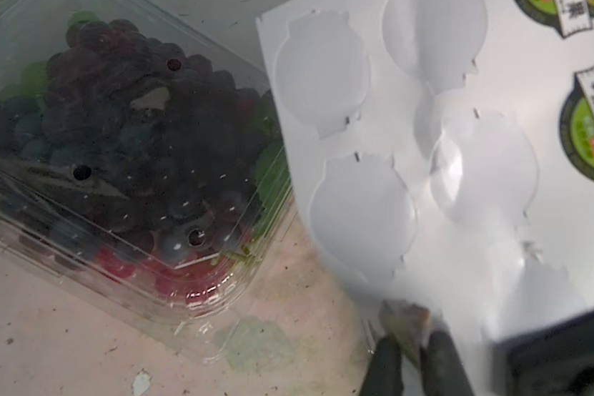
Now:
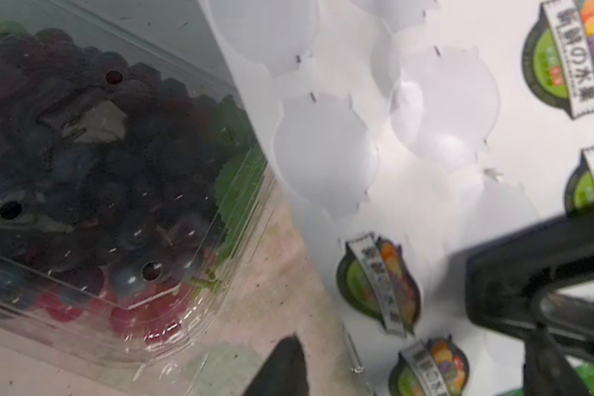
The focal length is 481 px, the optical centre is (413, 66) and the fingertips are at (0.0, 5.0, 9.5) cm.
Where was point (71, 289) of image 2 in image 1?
[127, 246]
